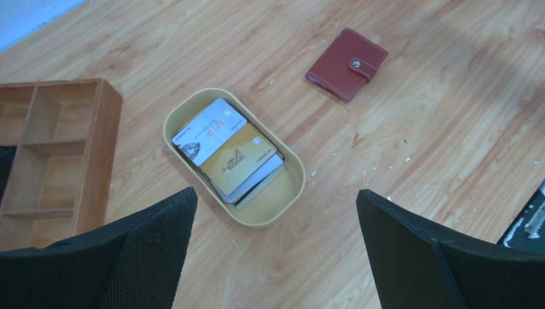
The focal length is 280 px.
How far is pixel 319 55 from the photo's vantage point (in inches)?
16.80

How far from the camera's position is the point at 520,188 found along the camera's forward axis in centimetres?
34.7

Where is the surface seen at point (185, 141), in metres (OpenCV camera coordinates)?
(-0.117, -0.019, 0.353)

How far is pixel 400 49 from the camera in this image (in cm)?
42.6

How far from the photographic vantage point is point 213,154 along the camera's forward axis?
348 millimetres

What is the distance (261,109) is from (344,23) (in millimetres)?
204

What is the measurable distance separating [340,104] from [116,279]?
0.36 m

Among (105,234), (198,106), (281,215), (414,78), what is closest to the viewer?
(105,234)

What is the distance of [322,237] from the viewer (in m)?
0.34

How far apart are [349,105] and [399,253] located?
1.061ft

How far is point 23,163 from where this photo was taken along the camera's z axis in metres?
0.34

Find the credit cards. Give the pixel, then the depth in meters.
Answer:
(228, 145), 0.352 meters

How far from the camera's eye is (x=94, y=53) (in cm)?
44.1

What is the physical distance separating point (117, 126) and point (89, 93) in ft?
0.19

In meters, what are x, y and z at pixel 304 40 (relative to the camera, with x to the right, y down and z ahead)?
(0.044, -0.183, 0.437)

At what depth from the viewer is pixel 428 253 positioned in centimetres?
7.7

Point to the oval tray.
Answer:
(272, 215)

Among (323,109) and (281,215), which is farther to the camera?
(323,109)
